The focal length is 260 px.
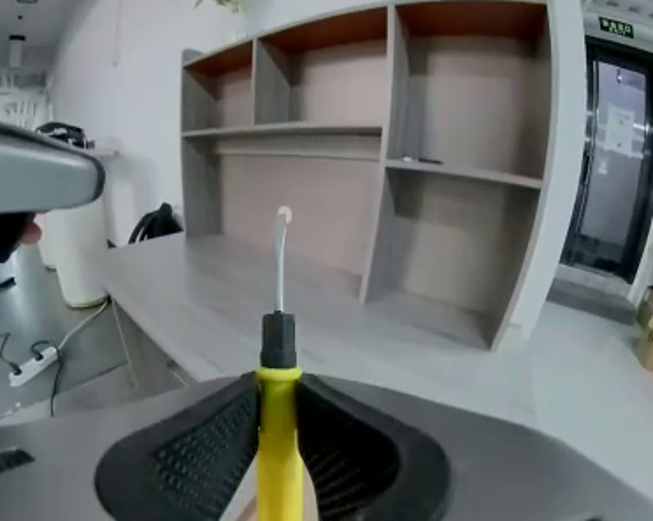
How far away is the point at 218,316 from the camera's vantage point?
44.2cm

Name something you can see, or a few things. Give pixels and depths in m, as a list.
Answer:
- screwdriver [276, 449]: 0.104 m

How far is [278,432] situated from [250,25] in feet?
3.00

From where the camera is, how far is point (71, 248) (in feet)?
2.85

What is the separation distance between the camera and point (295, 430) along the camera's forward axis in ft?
0.35

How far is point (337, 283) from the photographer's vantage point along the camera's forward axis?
24.76 inches

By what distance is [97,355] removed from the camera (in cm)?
74.1

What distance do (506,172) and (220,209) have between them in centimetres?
84.1

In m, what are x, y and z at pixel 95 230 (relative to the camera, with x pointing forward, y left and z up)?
(0.954, 1.081, 0.128)

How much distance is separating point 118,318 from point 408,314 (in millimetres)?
784

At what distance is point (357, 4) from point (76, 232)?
4.477ft

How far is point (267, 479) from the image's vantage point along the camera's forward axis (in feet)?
0.34

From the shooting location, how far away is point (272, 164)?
71.6 centimetres

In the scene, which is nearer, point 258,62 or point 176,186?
point 258,62

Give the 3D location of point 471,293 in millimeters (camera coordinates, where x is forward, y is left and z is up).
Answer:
(559, -317, -74)

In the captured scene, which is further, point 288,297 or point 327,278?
point 327,278

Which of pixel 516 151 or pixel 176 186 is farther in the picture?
pixel 176 186

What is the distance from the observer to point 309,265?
71.3 cm
